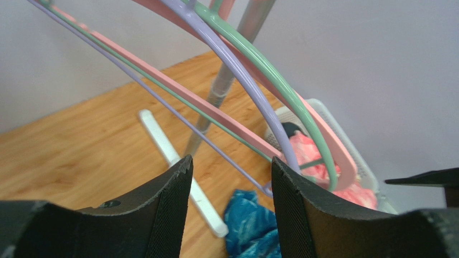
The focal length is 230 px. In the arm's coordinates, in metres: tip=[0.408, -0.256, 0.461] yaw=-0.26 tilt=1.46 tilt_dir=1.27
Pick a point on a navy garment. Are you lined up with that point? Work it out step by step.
Navy garment: pixel (262, 244)
Spot straight below the gripper: (155, 244)
Offset right in the image ≈ 0.217 m
Offset up in the image ≈ 0.002 m
Image right, in the arm's axes = (cos(yaw), sin(yaw)) = (cos(-0.26), sin(-0.26)) = (0.966, -0.257)
Image up, in the arm's axes = (-sin(yaw), cos(yaw)) = (0.257, 0.966)
Move = offset right × image right + offset up × image up = 0.217 × (0.966, -0.257) + 0.002 × (0.257, 0.966) = (0.210, -0.054) m
New position = tip + move = (0.408, -0.256) + (0.210, -0.054) = (0.618, -0.310) m
Length of the move = √(0.210² + (-0.054)²) = 0.217 m
Lined up (within 0.02 m)? 0.217 ≥ 0.02, so no
